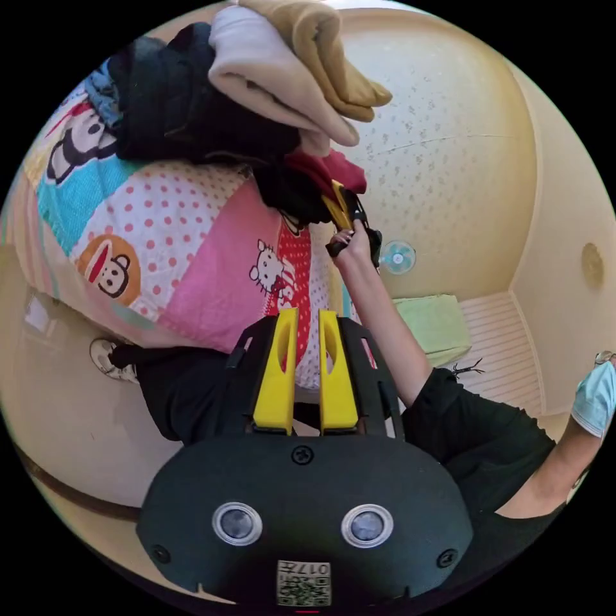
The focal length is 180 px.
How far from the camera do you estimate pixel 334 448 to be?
0.05 metres

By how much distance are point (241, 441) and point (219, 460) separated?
0.01 meters

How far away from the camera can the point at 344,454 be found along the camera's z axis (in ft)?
0.15

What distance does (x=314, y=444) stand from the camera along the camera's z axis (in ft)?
0.16

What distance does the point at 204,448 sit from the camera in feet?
0.14

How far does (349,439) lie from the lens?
5.0 centimetres

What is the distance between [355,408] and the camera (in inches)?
2.65

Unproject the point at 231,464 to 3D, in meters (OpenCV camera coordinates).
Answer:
(-0.024, 0.046, 0.041)

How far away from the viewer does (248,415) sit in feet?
0.20

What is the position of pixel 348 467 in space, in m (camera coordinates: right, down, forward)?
(0.012, 0.046, 0.042)

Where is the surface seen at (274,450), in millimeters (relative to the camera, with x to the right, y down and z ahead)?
(-11, 42, 47)

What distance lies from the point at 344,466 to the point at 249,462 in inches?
1.13

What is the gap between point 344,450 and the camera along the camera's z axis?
0.154 ft

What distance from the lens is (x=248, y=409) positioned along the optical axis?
0.06 metres
